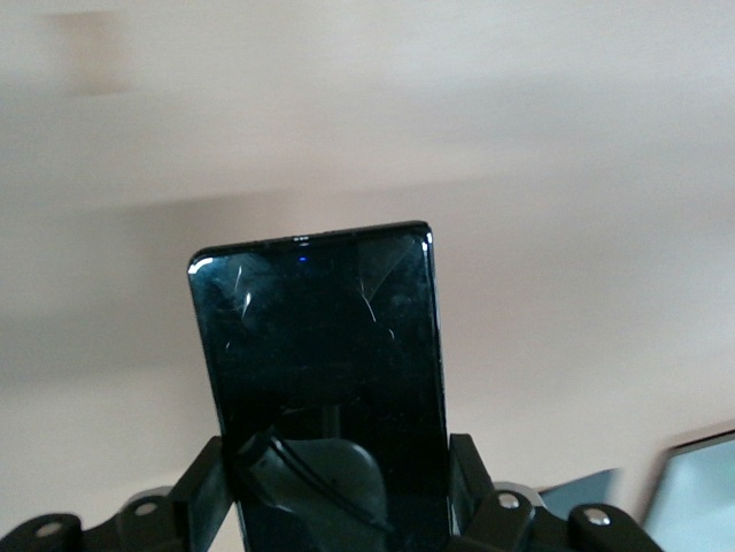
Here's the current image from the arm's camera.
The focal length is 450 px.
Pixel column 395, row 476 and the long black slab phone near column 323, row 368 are 4.3 cm apart.
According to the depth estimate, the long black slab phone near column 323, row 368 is 13.2 cm from the camera.
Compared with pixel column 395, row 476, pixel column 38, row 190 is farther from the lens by 5.6 cm.
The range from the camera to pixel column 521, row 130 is 25.8 cm.
